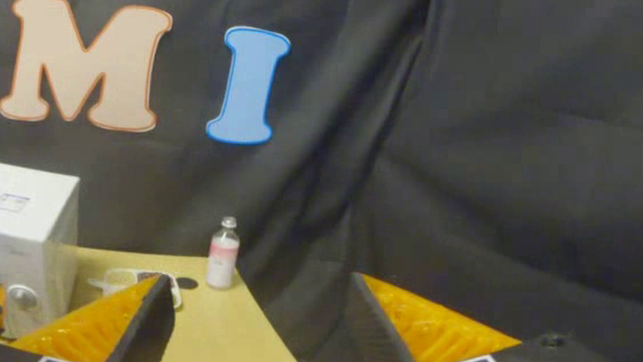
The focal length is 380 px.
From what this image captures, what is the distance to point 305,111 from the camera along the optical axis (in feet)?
2.889

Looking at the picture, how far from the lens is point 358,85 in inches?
35.37

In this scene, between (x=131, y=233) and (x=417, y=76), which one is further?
(x=417, y=76)

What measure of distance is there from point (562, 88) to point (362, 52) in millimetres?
500

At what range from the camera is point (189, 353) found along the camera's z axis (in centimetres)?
54.3

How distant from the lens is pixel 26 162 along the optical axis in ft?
2.031

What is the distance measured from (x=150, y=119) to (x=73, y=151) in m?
0.198

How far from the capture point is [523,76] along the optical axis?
0.673 meters

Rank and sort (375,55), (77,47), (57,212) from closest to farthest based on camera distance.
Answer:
(57,212) < (77,47) < (375,55)

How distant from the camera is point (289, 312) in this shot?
1.075 meters

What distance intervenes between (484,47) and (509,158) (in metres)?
0.305

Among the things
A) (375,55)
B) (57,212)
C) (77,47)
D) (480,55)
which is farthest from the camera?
(375,55)

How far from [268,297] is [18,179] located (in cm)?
76.9

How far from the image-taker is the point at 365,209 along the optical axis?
39.85 inches

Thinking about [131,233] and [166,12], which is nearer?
[166,12]

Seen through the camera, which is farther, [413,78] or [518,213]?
[413,78]

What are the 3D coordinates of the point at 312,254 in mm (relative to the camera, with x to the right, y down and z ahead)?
(-22, 246, 1052)

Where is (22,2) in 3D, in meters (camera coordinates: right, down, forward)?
(-0.642, -0.415, 0.498)

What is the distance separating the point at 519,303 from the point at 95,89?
40.17 inches

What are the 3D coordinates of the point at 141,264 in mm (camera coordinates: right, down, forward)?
(-407, 236, 763)

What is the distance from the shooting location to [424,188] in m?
0.868

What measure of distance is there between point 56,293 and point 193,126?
1.671ft

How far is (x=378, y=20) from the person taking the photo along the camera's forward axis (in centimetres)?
85.5
